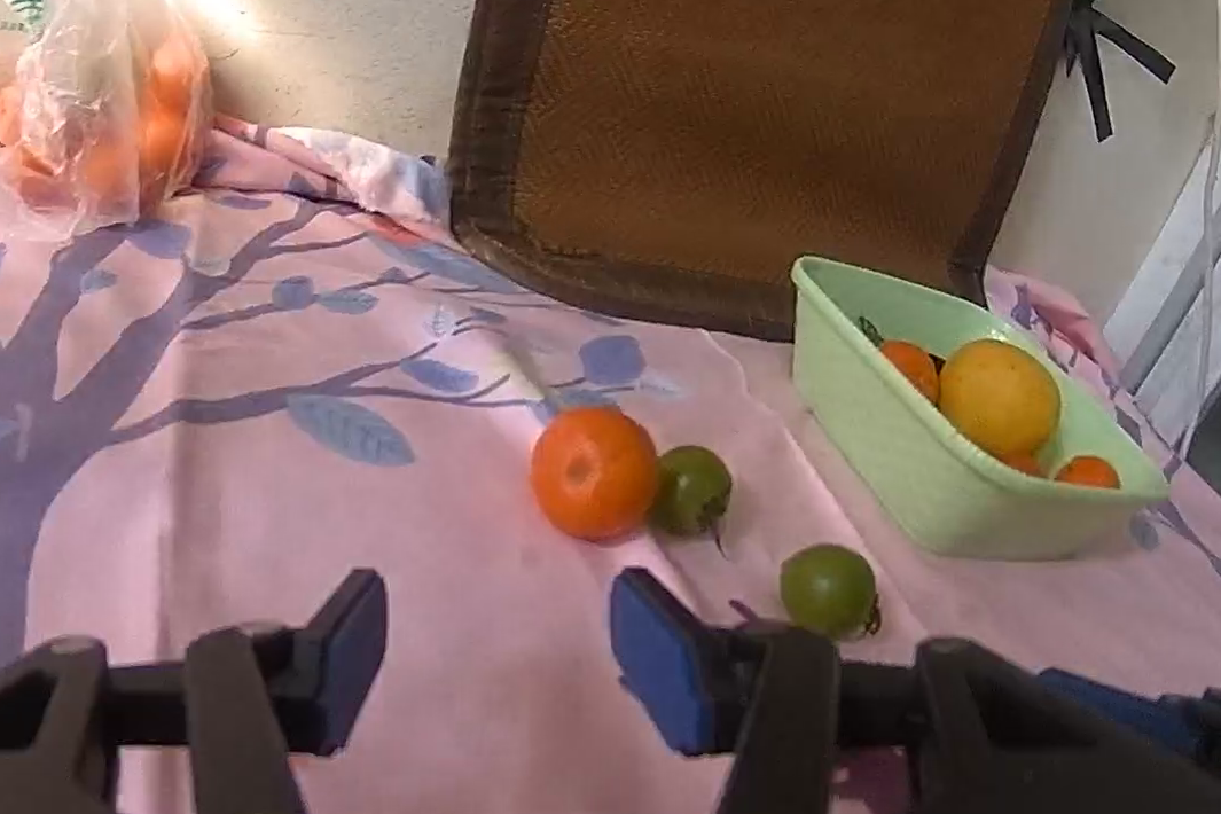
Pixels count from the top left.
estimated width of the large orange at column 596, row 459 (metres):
0.037
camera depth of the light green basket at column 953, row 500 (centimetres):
28.6
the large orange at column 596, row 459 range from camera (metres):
0.242
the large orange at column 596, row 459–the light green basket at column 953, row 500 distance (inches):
5.8
